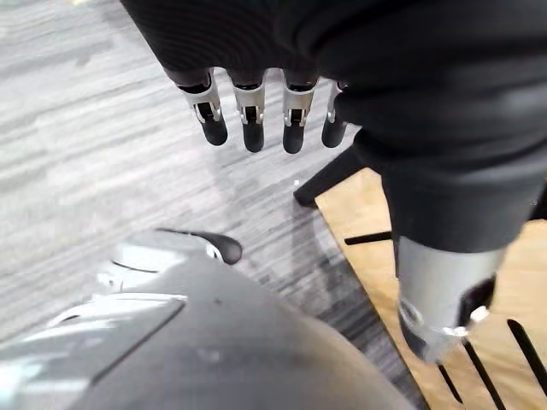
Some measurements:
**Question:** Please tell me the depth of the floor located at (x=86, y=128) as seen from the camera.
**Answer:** 60.3 cm

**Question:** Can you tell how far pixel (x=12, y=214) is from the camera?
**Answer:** 53.3 cm

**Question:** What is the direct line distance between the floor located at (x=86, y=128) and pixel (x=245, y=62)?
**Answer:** 69.5 cm

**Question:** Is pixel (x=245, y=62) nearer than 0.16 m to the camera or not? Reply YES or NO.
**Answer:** YES

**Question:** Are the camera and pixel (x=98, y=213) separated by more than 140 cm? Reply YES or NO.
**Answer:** NO

